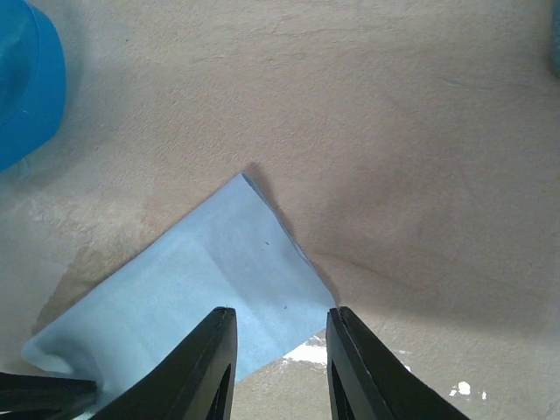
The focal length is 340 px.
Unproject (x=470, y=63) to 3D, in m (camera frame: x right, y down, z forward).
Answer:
(0.062, -0.047, 0.110)

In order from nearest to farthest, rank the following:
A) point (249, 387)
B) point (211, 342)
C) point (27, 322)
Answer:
1. point (211, 342)
2. point (249, 387)
3. point (27, 322)

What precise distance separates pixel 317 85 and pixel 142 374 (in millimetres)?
142

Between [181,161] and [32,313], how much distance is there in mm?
109

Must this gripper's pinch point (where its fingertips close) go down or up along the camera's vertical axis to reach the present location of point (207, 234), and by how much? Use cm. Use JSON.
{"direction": "up", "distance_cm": 2.3}

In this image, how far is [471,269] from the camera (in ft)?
0.375

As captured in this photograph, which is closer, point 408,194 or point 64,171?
point 408,194

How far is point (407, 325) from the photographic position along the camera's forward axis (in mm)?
121

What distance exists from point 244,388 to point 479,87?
0.141 m

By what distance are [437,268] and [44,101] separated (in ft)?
0.524

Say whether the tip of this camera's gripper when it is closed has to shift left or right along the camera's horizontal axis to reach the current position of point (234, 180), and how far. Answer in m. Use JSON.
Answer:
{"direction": "left", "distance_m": 0.019}

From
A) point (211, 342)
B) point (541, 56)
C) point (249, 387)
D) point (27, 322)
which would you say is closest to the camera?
point (211, 342)

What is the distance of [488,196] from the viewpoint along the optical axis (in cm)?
11.2

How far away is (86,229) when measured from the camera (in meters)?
0.153

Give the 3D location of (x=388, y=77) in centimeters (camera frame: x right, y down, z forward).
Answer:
(3.7, -4.5, 11.7)

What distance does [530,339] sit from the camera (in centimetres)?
11.1

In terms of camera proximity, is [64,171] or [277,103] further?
[64,171]

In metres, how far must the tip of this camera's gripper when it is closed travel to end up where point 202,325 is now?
0.025

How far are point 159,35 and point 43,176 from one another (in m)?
0.084

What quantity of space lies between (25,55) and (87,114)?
29 millimetres

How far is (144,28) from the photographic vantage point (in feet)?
0.453

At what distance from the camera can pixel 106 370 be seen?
6.12 inches

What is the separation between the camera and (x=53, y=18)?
14.9 centimetres

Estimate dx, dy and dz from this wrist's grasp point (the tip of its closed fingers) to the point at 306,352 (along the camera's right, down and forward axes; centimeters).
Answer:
(1.0, 2.2, 3.5)

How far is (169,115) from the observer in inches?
5.44

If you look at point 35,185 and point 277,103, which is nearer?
point 277,103

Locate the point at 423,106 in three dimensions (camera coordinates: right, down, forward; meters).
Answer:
(0.048, -0.034, 0.114)
